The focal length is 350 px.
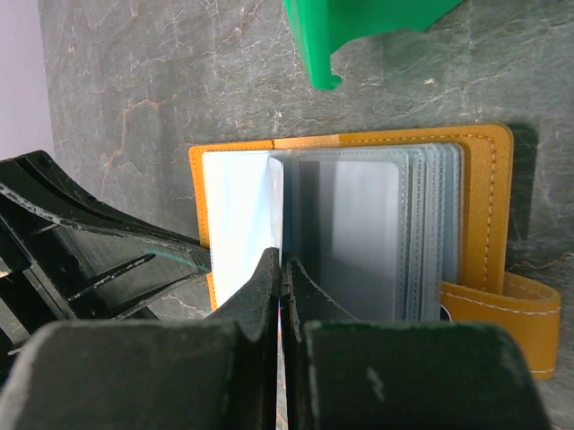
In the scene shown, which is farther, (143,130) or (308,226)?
(143,130)

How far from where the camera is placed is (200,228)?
0.676ft

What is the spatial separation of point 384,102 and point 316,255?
0.207 feet

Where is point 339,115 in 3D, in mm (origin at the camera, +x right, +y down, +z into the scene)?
(21, -40, 140)

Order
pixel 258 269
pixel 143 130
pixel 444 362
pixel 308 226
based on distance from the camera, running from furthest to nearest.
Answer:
pixel 143 130 > pixel 308 226 > pixel 258 269 > pixel 444 362

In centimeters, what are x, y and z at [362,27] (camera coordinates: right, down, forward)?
(2.1, -5.2, 9.6)

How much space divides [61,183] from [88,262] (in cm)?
4.8

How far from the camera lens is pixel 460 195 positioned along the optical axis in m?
0.103

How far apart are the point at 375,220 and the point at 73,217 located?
155mm

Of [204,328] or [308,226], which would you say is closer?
[204,328]

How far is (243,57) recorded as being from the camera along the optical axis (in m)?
0.175

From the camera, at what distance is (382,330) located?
0.034 metres

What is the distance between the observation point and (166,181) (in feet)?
0.839

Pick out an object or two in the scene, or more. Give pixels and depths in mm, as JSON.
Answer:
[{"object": "holder", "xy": [489, 206], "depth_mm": 99}]

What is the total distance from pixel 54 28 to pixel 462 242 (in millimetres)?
496

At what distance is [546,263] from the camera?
0.319 feet

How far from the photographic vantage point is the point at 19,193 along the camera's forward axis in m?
0.168

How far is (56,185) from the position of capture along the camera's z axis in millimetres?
194
